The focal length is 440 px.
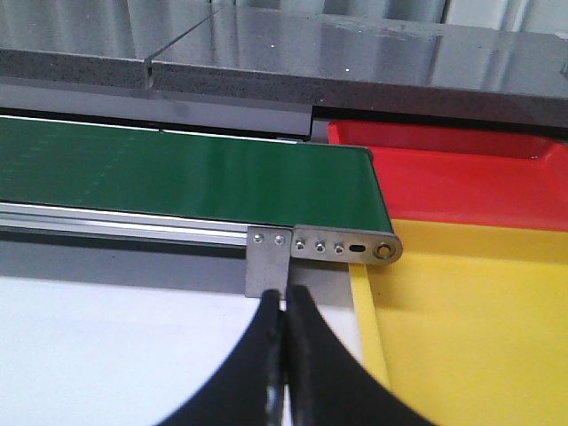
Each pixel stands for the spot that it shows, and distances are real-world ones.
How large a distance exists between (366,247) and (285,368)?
9.36 inches

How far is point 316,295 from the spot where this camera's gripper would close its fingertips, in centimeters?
24.7

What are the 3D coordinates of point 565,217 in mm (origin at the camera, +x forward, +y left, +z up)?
(490, -317, -17)

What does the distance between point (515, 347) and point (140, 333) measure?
27.2 cm

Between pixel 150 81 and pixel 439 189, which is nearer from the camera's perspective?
pixel 439 189

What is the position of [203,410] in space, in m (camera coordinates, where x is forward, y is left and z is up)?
(0.064, 0.011, -0.030)

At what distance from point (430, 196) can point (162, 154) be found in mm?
304

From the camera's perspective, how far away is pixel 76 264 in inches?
14.69

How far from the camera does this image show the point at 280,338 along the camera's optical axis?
0.286 ft

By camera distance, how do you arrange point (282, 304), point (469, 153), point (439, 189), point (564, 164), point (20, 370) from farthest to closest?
point (469, 153), point (564, 164), point (439, 189), point (20, 370), point (282, 304)

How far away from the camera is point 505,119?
58.5 centimetres

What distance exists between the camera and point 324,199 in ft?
1.171

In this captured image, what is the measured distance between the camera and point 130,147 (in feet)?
1.346

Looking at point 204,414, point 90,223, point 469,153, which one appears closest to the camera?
point 204,414

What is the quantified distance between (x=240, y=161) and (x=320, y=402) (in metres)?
0.350

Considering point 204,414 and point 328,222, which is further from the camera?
point 328,222

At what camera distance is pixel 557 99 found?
568 mm

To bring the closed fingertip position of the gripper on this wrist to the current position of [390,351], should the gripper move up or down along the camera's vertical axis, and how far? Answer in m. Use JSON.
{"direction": "down", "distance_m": 0.074}

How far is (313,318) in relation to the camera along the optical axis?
0.095m

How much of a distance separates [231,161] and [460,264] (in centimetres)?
23.0

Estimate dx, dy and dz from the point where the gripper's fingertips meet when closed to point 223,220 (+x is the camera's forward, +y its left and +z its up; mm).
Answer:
(204, 46, 19)

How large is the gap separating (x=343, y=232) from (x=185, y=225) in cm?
11.7

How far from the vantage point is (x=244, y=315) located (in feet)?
1.101

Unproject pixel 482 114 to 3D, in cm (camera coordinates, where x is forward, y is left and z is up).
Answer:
(58.3, -26.7, 11.7)

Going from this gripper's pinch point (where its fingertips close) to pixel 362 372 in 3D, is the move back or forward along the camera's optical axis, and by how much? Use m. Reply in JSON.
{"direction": "back", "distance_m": 0.042}

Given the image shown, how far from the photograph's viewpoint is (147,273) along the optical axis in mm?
369

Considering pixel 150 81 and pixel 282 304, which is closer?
pixel 282 304
